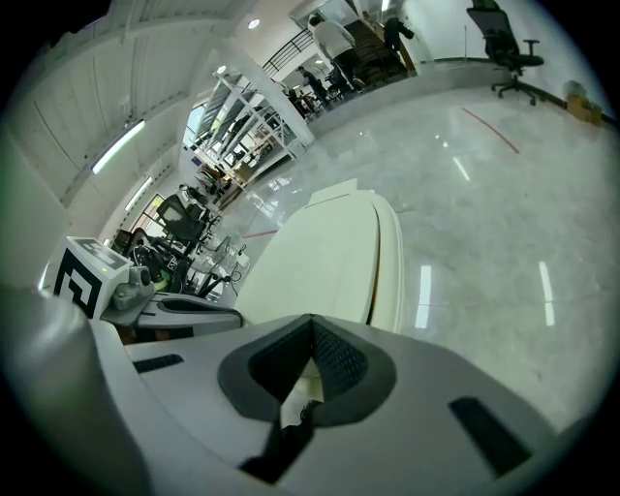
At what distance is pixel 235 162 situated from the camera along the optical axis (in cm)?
308.0

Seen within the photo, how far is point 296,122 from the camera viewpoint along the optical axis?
215.3 cm

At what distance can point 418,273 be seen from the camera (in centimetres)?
43.2

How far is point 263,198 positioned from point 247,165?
1837mm

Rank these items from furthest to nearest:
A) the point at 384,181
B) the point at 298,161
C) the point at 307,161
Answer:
the point at 298,161 → the point at 307,161 → the point at 384,181

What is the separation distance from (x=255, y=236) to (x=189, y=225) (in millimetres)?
984

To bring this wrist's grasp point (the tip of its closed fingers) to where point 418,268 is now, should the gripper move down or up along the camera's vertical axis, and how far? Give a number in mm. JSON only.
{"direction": "down", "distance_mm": 32}

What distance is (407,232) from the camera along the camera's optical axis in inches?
20.86

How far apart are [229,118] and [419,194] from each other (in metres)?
3.348

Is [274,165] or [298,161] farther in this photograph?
[274,165]

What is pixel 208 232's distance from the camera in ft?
11.449

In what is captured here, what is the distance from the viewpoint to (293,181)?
1659 mm

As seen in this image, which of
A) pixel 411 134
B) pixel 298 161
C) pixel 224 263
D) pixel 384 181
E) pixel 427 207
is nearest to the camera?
pixel 427 207

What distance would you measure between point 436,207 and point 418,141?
2.193 ft

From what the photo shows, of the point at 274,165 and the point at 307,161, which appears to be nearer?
the point at 307,161

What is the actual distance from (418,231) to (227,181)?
7004 mm

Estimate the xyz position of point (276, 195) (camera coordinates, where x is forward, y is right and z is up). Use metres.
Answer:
(1.718, -0.443, 0.604)

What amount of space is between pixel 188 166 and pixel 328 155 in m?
6.281

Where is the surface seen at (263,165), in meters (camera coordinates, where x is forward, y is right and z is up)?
(2.806, -1.035, 1.684)

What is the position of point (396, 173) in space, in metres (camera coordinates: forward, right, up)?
(0.733, 0.487, 0.409)

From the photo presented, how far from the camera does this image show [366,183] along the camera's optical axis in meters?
0.839

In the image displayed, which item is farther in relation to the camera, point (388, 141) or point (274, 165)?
point (274, 165)

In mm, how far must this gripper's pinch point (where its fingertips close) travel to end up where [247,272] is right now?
1140

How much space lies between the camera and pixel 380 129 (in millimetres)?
1186

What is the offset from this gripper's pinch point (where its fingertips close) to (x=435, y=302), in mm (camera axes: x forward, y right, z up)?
(246, 383, -126)

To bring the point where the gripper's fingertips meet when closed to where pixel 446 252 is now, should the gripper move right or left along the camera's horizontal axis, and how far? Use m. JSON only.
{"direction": "right", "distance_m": 0.465}

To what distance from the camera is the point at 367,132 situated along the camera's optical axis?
130.6 cm
